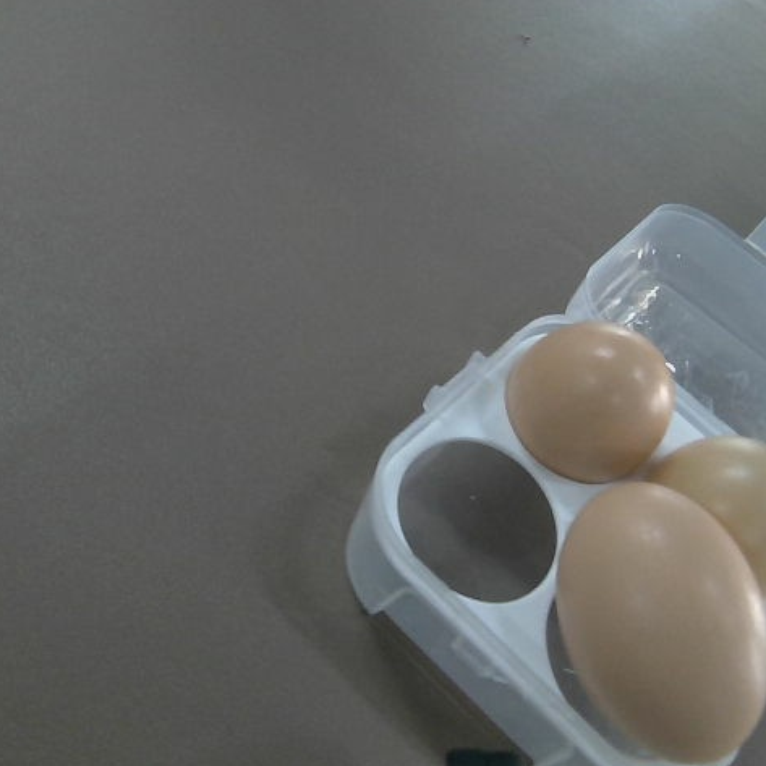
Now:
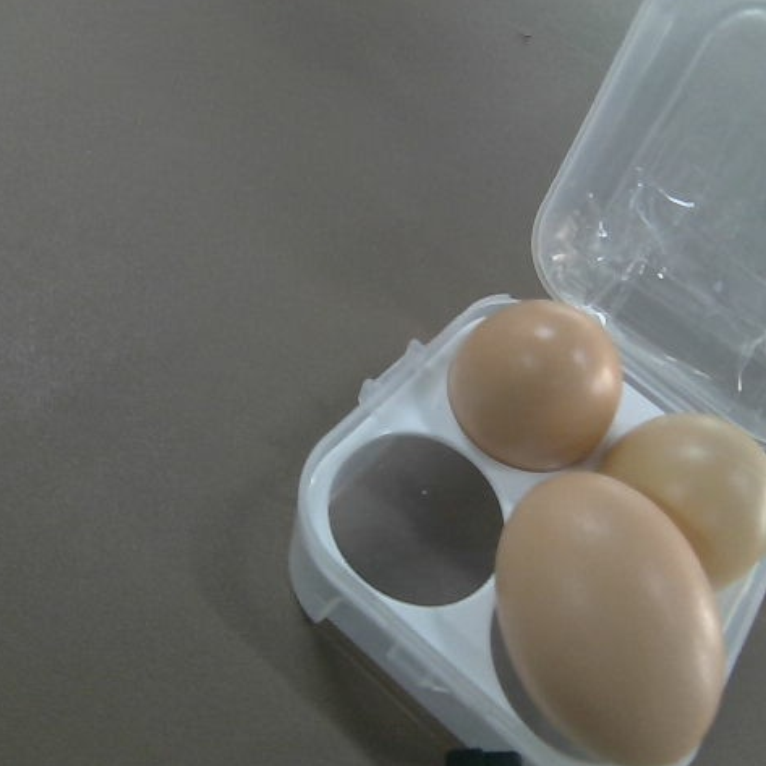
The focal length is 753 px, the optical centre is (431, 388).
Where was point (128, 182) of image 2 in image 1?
[131, 117]
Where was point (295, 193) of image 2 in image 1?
[290, 135]
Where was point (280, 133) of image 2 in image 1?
[273, 80]
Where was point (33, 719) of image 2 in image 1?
[78, 594]
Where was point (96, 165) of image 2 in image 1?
[99, 100]
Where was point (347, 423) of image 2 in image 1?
moved
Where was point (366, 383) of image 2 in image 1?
moved
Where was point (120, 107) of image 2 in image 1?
[118, 47]
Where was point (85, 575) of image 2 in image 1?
[117, 470]
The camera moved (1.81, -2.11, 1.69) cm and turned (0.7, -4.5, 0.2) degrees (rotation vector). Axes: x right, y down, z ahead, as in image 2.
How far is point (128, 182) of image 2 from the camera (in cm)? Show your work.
Match in image 1: (131, 117)
Lens distortion: small
With the camera's turn undone = (131, 117) rotated by (-0.7, 4.5, -0.2) degrees = (198, 136)
Parallax in x = 198 − 128 = 70 px
Pixels from centre = 198 − 431 = -233 px
Depth = (focal length × move right − pixels from centre × move ahead) ÷ parallax = (753 × 1.81 − (-233) × 1.69) ÷ 70 = (1362.93 − (-393.77)) ÷ 70 = 1756.7 ÷ 70 = 25.1 cm
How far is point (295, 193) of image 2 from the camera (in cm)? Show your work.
Match in image 1: (290, 135)
Lens distortion: small
With the camera's turn undone = (290, 135) rotated by (-0.7, 4.5, -0.2) degrees = (350, 148)
Parallax in x = 350 − 295 = 55 px
Pixels from centre = 350 − 431 = -81 px
Depth = (focal length × move right − pixels from centre × move ahead) ÷ parallax = (753 × 1.81 − (-81) × 1.69) ÷ 55 = (1362.93 − (-136.89)) ÷ 55 = 1499.82 ÷ 55 = 27.3 cm
